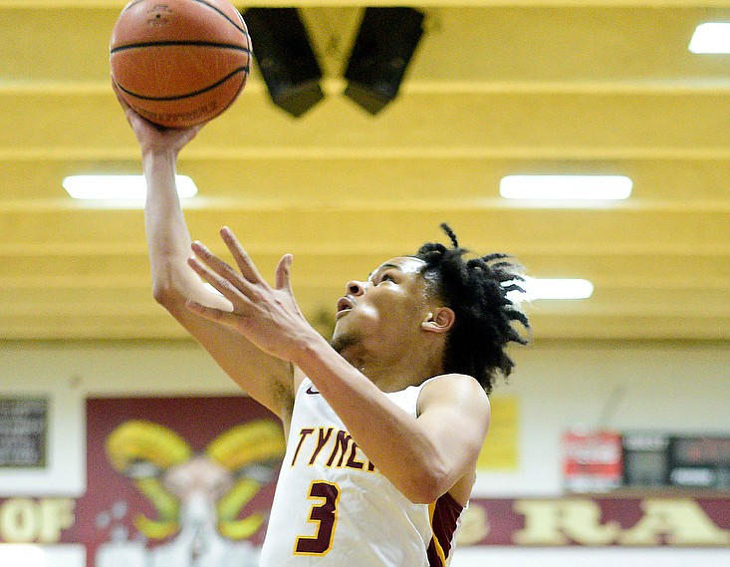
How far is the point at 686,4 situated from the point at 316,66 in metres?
1.77

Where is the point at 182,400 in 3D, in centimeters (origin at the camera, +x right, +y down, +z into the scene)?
(-178, 114, 1891)

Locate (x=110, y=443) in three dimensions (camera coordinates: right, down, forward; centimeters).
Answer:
(-245, 154, 1862)

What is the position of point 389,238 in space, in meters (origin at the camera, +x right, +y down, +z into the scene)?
(0.19, -0.34, 14.75)

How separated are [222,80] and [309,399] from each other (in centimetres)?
95

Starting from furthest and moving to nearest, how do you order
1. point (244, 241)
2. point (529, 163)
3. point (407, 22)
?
point (244, 241)
point (529, 163)
point (407, 22)

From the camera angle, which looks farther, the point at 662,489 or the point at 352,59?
the point at 662,489

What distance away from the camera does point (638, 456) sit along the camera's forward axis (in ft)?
60.2

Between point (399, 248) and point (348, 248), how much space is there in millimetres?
438

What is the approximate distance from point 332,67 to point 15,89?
166 centimetres

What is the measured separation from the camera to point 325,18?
9552mm

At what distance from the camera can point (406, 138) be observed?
11.2m

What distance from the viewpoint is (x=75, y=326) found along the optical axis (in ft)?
62.1

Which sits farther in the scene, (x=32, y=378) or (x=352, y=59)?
(x=32, y=378)

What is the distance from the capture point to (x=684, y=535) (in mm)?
18310

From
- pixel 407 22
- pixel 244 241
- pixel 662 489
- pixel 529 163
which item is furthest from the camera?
pixel 662 489

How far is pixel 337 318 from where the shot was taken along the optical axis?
4848mm

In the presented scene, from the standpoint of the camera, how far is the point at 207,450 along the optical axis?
18.6 metres

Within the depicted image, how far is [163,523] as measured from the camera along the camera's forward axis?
719 inches

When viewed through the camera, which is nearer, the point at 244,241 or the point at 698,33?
the point at 698,33

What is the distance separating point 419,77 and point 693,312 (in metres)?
8.68

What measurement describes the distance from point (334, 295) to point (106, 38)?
8544 mm

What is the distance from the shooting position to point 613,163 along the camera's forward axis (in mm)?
12463
